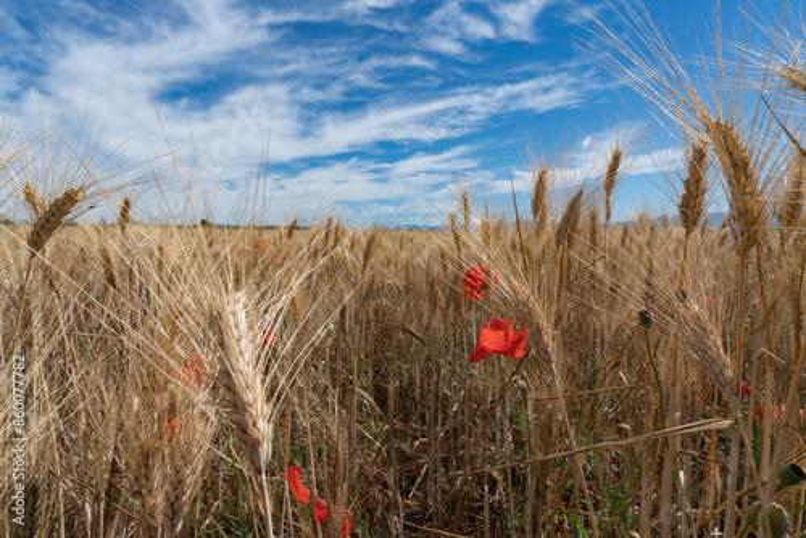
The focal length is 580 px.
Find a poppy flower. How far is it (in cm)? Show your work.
Pixel: (500, 340)
Opposite edges: (468, 358), (527, 332)
Size in pixels = √((527 - 468)² + (358 - 332)²) = 64 px
Actual size ≈ 5.1 cm
Distance from the camera = focal length · actual size / size in pixels = 580 · 5.1 / 64 = 46.2 cm
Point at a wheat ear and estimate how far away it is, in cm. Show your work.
Pixel: (739, 184)
Opposite edges: (721, 120), (751, 248)
Size in pixels = √((751 - 721)² + (248 - 120)²) = 131 px
Actual size ≈ 7.4 cm
Distance from the camera = focal length · actual size / size in pixels = 580 · 7.4 / 131 = 32.8 cm
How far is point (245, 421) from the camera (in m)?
0.272
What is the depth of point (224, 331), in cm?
28.7
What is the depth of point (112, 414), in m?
0.387
